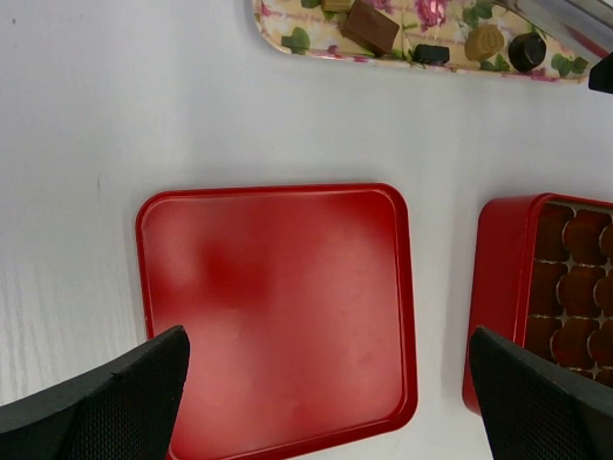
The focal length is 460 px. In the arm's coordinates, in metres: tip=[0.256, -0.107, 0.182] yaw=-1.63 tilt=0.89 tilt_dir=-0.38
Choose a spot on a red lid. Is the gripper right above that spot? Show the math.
Red lid: pixel (284, 281)
Where the gripper would land: (236, 300)
Error right in the image: about 0.032 m
Error up in the image: about 0.013 m
Image right, in the arm's axes = (cos(yaw), sin(yaw)) = (cos(-1.63), sin(-1.63)) = (-0.059, -0.998)
Image up, in the arm's axes = (-sin(yaw), cos(yaw)) = (0.998, -0.059)
Move = error right * image right + error up * image up = 0.032 * (-0.059, -0.998) + 0.013 * (0.998, -0.059) = (0.011, -0.033) m
New position = tip + move = (0.256, -0.107) + (0.011, -0.033) = (0.267, -0.140) m
Distance to move = sqrt(0.011^2 + (-0.033)^2) = 0.035 m
Lined up (within 0.02 m)? 0.035 >= 0.02, so no
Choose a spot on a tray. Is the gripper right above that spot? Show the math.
Tray: pixel (433, 22)
Where the gripper would land: (236, 300)
Error right in the image: about 0.143 m
Error up in the image: about 0.204 m
Image right, in the arm's axes = (cos(yaw), sin(yaw)) = (cos(-1.63), sin(-1.63)) = (-0.059, -0.998)
Image up, in the arm's axes = (-sin(yaw), cos(yaw)) = (0.998, -0.059)
Move = error right * image right + error up * image up = 0.143 * (-0.059, -0.998) + 0.204 * (0.998, -0.059) = (0.195, -0.155) m
New position = tip + move = (0.256, -0.107) + (0.195, -0.155) = (0.451, -0.262) m
Distance to move = sqrt(0.195^2 + (-0.155)^2) = 0.249 m
Lined up (within 0.02 m)? 0.249 >= 0.02, so no
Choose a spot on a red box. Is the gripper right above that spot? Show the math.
Red box: pixel (580, 278)
Where the gripper would land: (236, 300)
Error right in the image: about 0.260 m
Error up in the image: about 0.014 m
Image right, in the arm's axes = (cos(yaw), sin(yaw)) = (cos(-1.63), sin(-1.63)) = (-0.059, -0.998)
Image up, in the arm's axes = (-sin(yaw), cos(yaw)) = (0.998, -0.059)
Move = error right * image right + error up * image up = 0.260 * (-0.059, -0.998) + 0.014 * (0.998, -0.059) = (-0.001, -0.260) m
New position = tip + move = (0.256, -0.107) + (-0.001, -0.260) = (0.255, -0.367) m
Distance to move = sqrt((-0.001)^2 + (-0.260)^2) = 0.260 m
Lined up (within 0.02 m)? 0.260 >= 0.02, so no
